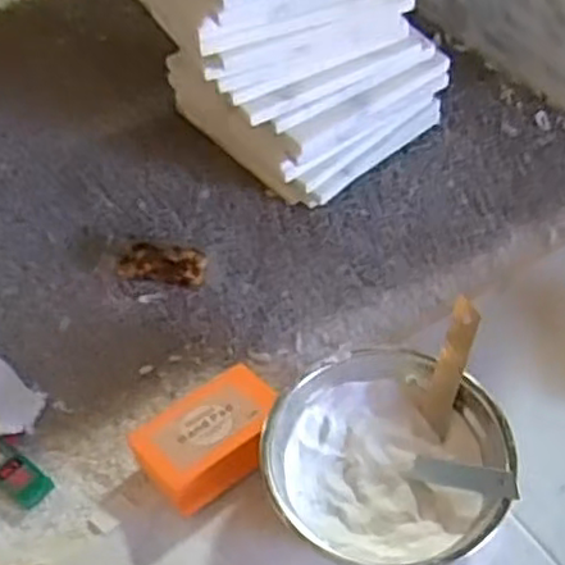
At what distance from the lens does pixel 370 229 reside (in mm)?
672

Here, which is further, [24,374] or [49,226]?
[49,226]

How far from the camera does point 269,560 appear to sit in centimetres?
47.7

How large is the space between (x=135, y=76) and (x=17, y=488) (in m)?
0.42

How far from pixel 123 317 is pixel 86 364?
0.154 ft

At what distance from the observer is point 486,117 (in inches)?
29.79

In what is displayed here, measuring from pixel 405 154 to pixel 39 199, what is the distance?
1.008 ft

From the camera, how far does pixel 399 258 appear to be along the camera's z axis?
65.1 cm

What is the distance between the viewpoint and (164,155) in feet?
2.38

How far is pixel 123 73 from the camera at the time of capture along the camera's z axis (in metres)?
0.79

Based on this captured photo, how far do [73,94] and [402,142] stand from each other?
0.970ft

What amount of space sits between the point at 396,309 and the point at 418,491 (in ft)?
0.55

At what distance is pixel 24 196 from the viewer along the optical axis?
0.69 meters

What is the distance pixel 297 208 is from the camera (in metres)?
0.69

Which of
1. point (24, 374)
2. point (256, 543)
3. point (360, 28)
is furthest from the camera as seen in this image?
point (360, 28)

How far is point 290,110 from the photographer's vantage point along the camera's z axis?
626 mm

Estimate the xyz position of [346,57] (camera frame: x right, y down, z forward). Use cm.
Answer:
(4.9, -16.3, 65.1)

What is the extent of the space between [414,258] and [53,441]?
30.5 cm

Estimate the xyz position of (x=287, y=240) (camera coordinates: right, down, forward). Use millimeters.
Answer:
(5, -31, 666)

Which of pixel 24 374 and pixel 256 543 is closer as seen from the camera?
pixel 256 543

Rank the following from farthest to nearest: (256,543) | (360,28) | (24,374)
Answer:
(360,28), (24,374), (256,543)

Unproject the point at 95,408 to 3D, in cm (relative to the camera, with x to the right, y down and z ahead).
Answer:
(-13.0, 8.9, 56.8)
